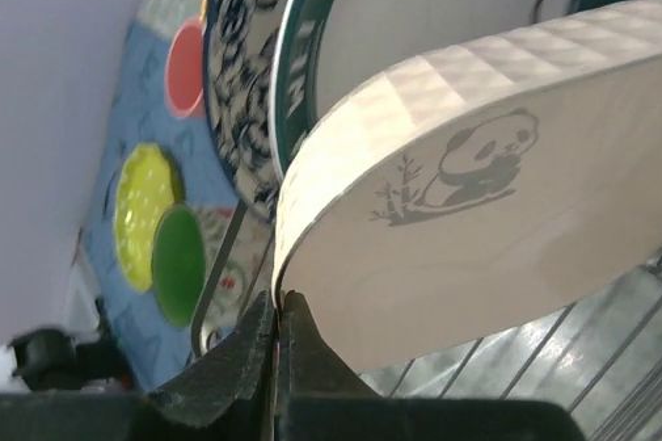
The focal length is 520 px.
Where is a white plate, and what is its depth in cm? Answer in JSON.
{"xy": [504, 171], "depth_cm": 15.7}
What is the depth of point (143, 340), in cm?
72.8
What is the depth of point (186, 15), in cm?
65.2
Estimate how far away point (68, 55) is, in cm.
78.9
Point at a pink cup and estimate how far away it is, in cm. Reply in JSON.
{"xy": [182, 68], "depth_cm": 45.4}
